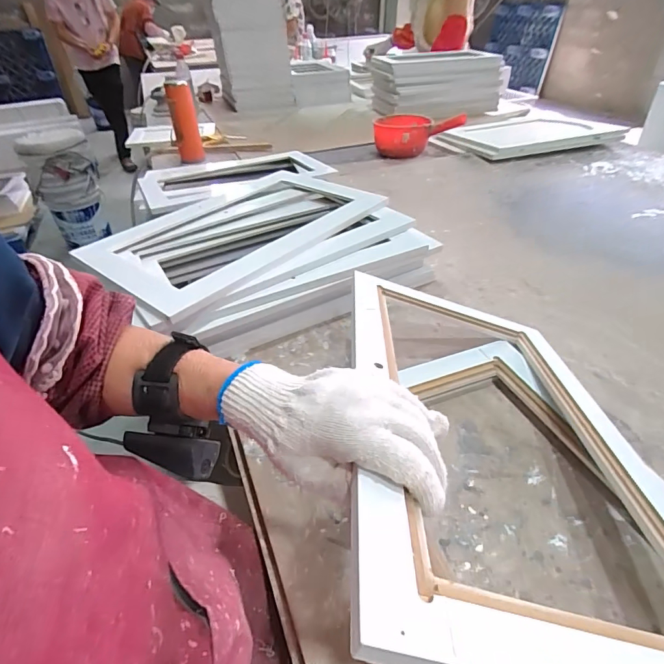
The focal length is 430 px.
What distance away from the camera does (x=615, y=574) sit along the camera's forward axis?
1.133 feet

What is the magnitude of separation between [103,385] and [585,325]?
58.6cm

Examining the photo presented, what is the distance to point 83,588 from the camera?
157 millimetres

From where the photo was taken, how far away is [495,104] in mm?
1617

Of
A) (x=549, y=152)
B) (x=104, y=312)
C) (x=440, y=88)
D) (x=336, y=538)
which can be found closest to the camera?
(x=104, y=312)

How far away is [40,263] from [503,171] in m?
1.071

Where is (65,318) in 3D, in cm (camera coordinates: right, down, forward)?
(-17.6, -0.9, 28.5)

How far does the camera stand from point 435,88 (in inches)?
60.27

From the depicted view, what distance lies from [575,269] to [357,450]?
61.5cm

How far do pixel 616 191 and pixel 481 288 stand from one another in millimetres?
544

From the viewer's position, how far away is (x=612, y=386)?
508mm

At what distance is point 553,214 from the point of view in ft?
2.842

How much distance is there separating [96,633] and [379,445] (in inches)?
5.91

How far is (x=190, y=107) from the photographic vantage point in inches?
46.03

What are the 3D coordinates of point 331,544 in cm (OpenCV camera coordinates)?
(0.0, 18.3, 37.2)

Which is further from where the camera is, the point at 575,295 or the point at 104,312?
the point at 575,295

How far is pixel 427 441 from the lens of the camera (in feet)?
0.861

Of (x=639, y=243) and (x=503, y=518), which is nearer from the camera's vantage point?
(x=503, y=518)

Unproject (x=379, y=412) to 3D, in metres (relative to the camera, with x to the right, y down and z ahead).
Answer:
(0.028, 0.049, 0.259)

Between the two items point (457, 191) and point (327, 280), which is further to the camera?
point (457, 191)

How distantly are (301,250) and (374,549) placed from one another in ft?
1.534

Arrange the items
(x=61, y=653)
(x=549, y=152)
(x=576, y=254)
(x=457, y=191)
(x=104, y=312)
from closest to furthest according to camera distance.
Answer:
(x=61, y=653)
(x=104, y=312)
(x=576, y=254)
(x=457, y=191)
(x=549, y=152)

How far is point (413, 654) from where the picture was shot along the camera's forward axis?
0.570 ft
